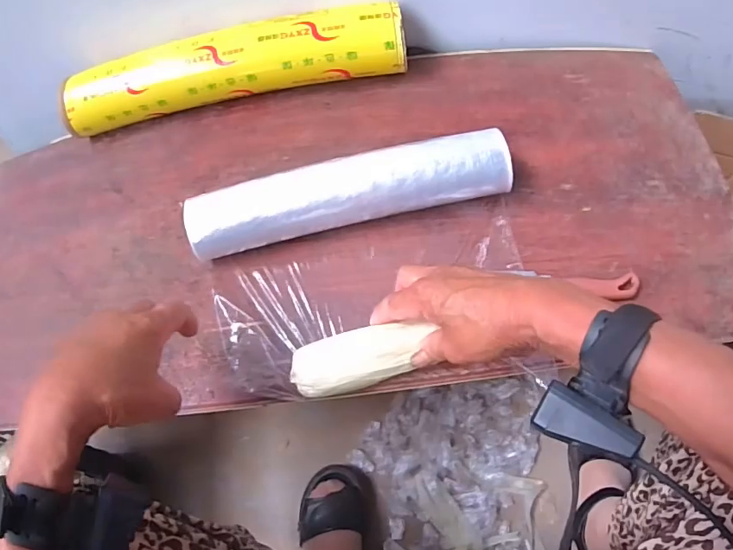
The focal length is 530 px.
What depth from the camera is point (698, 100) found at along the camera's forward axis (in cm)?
68.3

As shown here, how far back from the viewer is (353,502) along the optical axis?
642 millimetres

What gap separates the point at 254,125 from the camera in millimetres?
590

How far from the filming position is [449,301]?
1.157 ft

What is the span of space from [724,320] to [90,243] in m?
0.672

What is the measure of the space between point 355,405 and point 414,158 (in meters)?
0.402

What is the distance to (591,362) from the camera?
0.278 m

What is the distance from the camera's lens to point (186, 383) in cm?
45.6

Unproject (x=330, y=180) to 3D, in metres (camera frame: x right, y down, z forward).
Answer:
(-0.031, -0.083, 0.459)

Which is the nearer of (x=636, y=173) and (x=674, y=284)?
(x=674, y=284)

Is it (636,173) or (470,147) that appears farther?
(636,173)

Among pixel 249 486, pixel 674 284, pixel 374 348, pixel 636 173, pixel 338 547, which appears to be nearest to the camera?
pixel 374 348

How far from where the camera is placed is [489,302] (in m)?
0.332

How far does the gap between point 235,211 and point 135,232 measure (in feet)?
0.521

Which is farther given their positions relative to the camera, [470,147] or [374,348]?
[470,147]

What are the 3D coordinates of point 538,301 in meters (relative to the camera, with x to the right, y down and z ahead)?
(0.106, 0.015, 0.317)

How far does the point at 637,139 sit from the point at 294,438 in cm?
58.7

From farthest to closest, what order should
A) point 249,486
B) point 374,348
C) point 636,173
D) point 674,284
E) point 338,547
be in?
point 249,486 → point 338,547 → point 636,173 → point 674,284 → point 374,348

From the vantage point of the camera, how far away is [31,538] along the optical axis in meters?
0.215

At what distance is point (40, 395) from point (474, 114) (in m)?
0.492

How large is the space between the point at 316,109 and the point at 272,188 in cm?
17.1

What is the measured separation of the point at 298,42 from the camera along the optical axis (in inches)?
21.06

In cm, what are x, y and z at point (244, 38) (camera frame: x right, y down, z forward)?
(-13.1, -26.3, 53.2)
